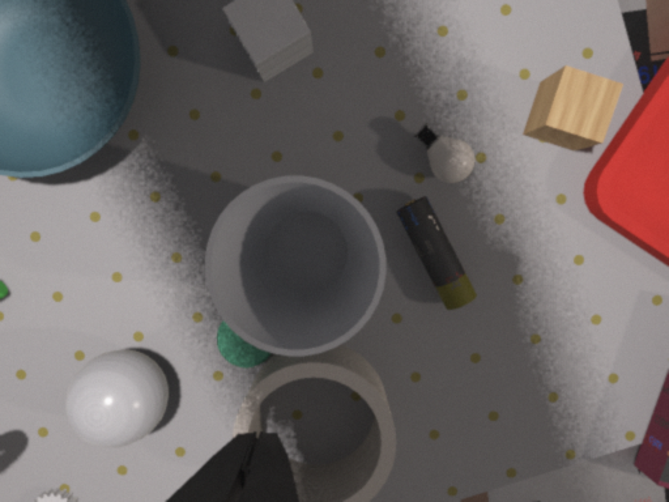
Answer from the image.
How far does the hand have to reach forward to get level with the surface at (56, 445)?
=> 194mm
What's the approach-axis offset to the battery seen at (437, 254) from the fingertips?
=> 177mm
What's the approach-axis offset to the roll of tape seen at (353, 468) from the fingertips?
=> 172mm
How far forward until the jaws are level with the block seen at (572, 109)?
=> 166mm
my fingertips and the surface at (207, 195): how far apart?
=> 218mm
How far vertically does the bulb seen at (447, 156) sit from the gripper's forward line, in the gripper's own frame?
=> up: 84mm
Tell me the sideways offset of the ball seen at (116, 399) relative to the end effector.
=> left: 100mm
